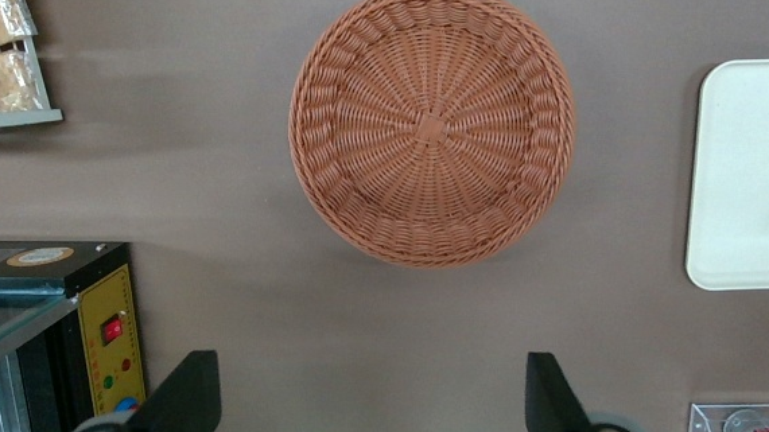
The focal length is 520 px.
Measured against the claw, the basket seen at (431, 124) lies right.
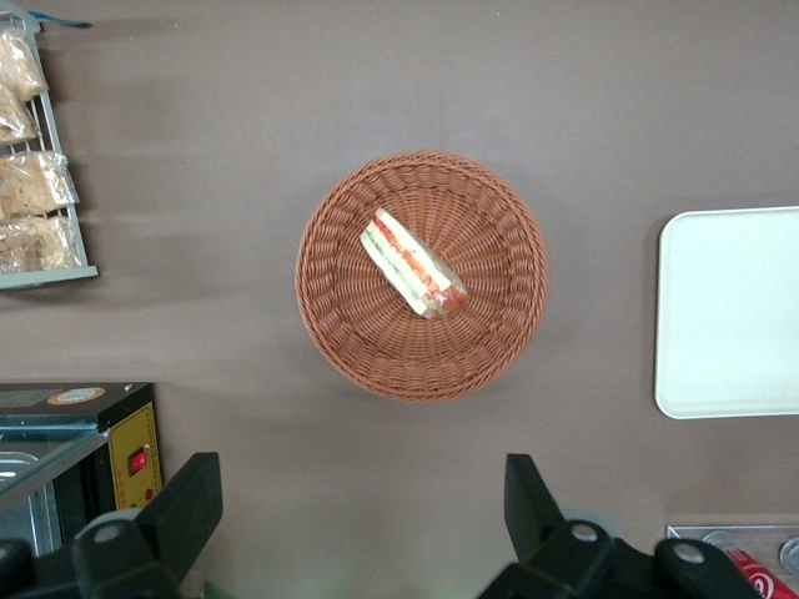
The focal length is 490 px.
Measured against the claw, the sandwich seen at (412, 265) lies right.
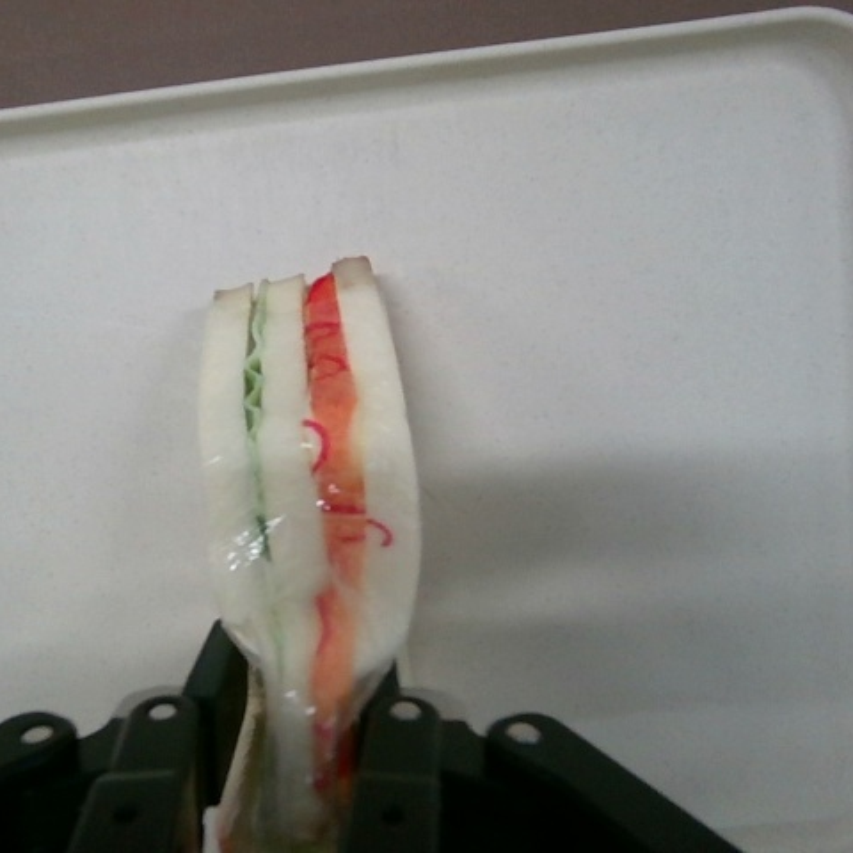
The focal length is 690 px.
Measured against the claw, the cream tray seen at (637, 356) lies right.
